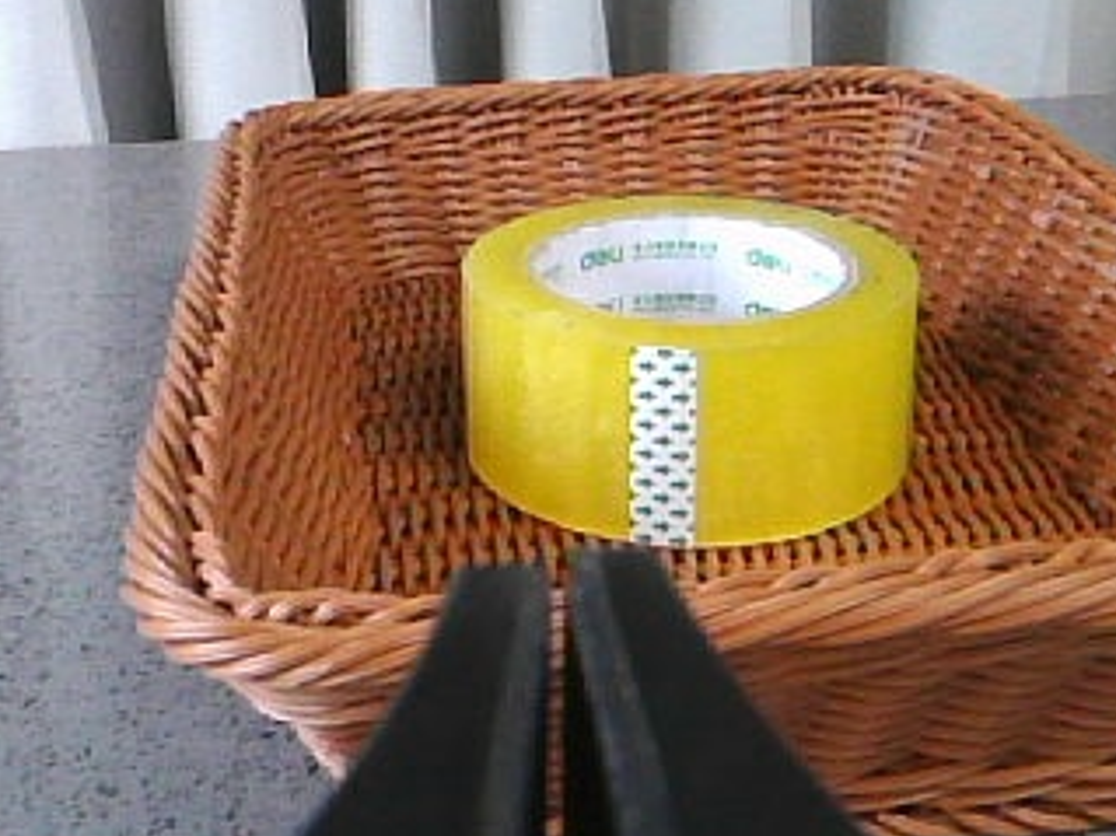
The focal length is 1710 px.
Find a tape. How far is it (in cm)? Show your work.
Pixel: (690, 362)
Endpoints: (467, 370), (911, 370)
Span in the image = 911 - 467 = 444 px
Actual span ≈ 10.2 cm
Distance from the camera = focal length * actual span / span in the image = 1710 * 10.2 / 444 = 39.3 cm
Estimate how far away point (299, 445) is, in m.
0.374
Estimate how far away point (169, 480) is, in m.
0.292
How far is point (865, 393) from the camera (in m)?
0.382
